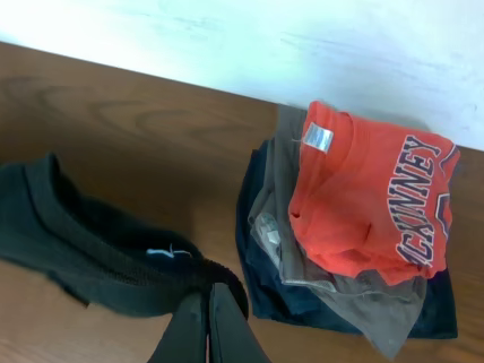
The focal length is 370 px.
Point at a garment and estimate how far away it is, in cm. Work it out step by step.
Pixel: (374, 226)
Endpoints: (298, 183), (449, 210)
Span in pixels = √((449 − 298)² + (210 − 183)²) = 153 px
Physical span ≈ 18.0 cm
Distance from the camera = focal length × physical span ÷ span in pixels = 370 × 18.0 ÷ 153 = 43.5 cm
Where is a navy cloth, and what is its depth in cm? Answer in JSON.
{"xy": [284, 303], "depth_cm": 48.5}
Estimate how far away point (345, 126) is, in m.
0.486
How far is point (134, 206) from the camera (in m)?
0.587
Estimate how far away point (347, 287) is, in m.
0.438
